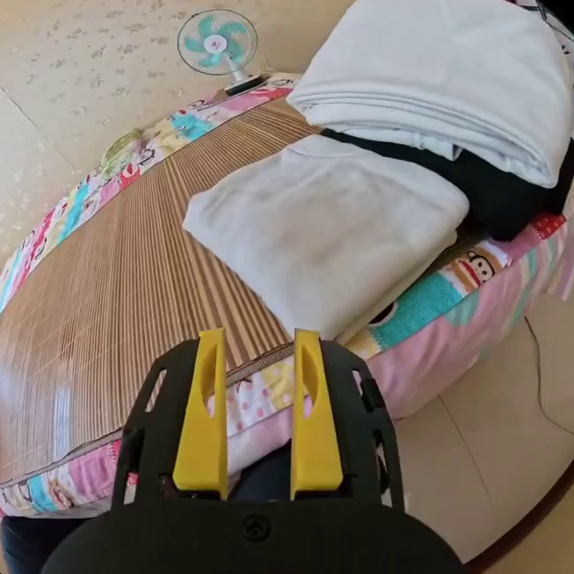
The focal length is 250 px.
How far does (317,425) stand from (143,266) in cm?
44.0

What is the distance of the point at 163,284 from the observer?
0.360 metres

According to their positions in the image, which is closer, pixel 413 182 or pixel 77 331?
pixel 413 182

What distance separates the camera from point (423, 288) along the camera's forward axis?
0.239m

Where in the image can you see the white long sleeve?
[324,228]

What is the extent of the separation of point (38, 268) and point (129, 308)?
77.6cm

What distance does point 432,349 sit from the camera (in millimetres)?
220

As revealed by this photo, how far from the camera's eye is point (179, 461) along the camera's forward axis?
2.06 inches

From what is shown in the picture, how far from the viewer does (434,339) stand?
0.721 ft

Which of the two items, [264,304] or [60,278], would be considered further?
[60,278]

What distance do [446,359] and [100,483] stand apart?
1.444 feet

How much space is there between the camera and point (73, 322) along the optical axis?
1.274 ft

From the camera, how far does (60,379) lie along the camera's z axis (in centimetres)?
30.9

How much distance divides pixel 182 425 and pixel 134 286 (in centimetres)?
40.1

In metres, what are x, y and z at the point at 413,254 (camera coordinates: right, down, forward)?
(0.123, -0.035, 0.229)

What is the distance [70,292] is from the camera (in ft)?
1.507

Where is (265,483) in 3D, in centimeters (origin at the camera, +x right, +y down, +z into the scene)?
(-1.6, 17.8, 17.9)
